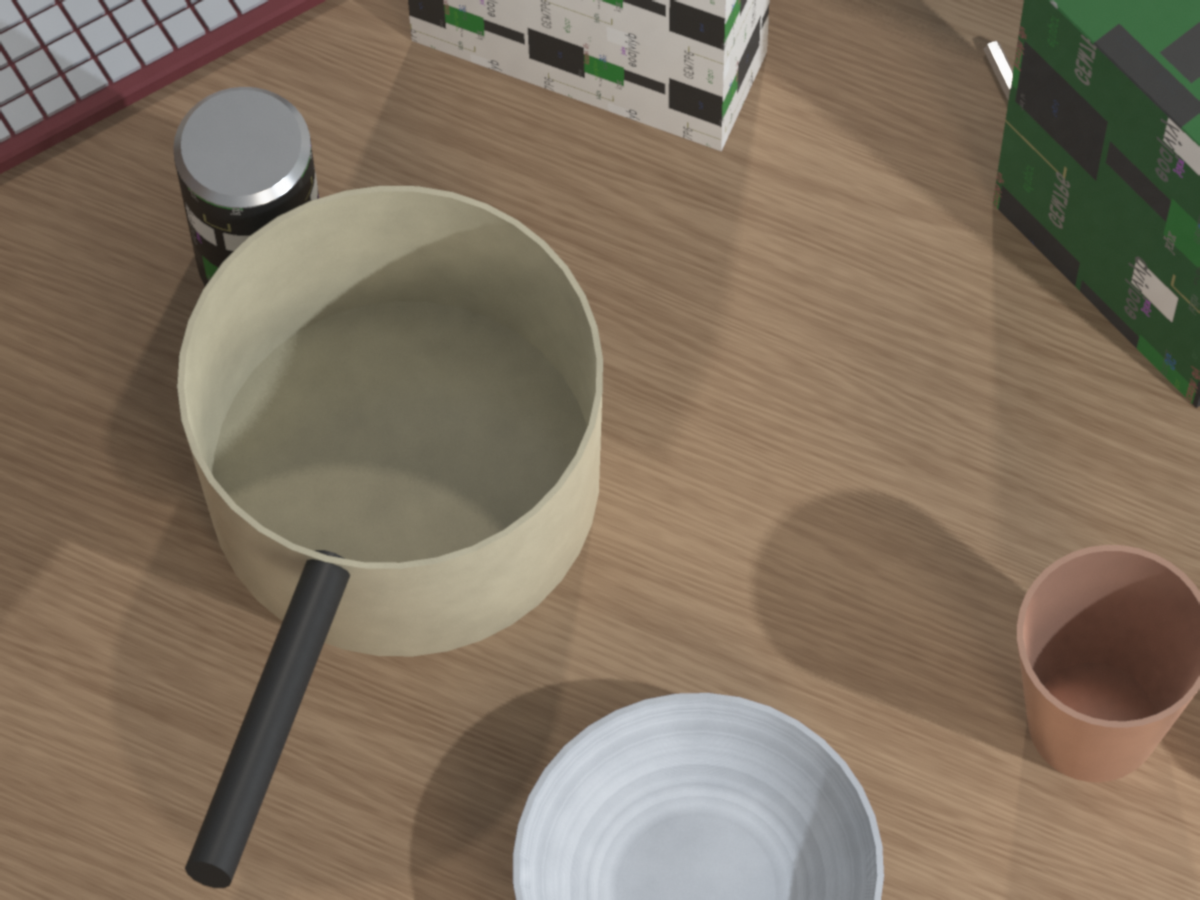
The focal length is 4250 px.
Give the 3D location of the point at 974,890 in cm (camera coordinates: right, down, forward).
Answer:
(17.7, 20.8, 200.6)

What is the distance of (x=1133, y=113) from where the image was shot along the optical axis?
1955 mm

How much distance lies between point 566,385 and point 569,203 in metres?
0.105

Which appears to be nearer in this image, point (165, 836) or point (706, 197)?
point (165, 836)

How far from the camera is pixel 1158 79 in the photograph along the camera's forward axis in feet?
6.348

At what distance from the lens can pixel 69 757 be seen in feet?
6.691

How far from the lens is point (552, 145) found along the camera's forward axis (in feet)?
7.140

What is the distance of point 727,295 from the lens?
2.139m

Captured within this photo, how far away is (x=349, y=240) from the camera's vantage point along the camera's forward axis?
2.073 meters

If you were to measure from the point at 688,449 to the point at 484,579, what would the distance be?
0.159 metres

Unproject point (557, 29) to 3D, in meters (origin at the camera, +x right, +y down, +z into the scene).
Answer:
(-0.021, -0.211, 2.129)

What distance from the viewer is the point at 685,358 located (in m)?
2.125

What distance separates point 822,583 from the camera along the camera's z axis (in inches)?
81.61

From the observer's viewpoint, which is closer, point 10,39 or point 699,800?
point 699,800

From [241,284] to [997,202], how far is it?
1.283 feet

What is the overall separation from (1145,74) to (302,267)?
1.399 ft

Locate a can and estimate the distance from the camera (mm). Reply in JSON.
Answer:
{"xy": [240, 169], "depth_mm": 2034}

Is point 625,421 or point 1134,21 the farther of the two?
point 625,421
